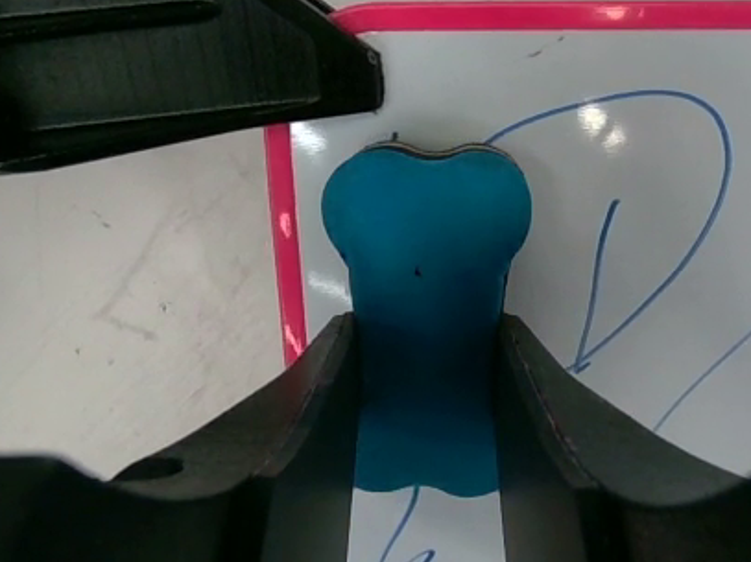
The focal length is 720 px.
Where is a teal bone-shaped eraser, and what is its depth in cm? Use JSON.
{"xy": [427, 227], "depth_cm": 13.8}
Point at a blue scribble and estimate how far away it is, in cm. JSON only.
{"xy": [423, 559], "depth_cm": 20.4}
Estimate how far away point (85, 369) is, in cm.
32.3
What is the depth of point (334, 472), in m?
0.09
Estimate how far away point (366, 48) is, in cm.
14.7
